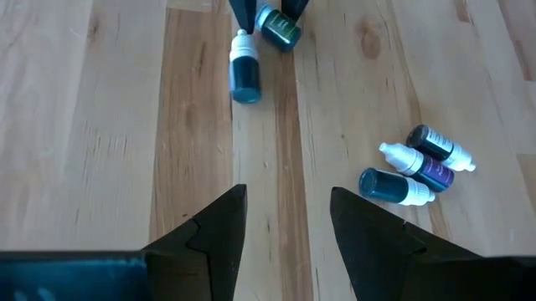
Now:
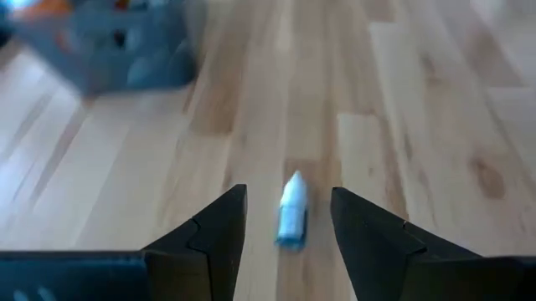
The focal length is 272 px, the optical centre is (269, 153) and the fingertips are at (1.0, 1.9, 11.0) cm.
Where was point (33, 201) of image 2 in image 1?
out of view
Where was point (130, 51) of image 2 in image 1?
out of view
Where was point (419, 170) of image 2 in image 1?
[310, 31]
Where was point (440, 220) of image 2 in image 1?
[324, 87]
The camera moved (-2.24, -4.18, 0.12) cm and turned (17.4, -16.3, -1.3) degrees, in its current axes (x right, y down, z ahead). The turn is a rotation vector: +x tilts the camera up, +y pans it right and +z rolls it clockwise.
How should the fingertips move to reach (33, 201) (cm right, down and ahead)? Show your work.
Match in image 1: out of view, so can't triangulate
Depth ≈ 19.5 cm
Right of the camera ≈ -17.1 cm
Down from the camera ≈ 3.6 cm
From the fingertips = (right, down, depth) − fingertips = (-17.1, 3.6, 19.5) − (1.0, 1.9, 11.0) = (-18.1, 1.7, 8.5) cm
Between the fingers? no
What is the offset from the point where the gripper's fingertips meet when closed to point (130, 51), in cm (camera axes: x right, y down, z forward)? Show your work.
Match in image 1: out of view, so can't triangulate
Depth ≈ 21.6 cm
Right of the camera ≈ -11.2 cm
Down from the camera ≈ -8.2 cm
From the fingertips = (right, down, depth) − fingertips = (-11.2, -8.2, 21.6) − (1.0, 1.9, 11.0) = (-12.2, -10.1, 10.6) cm
Between the fingers? no
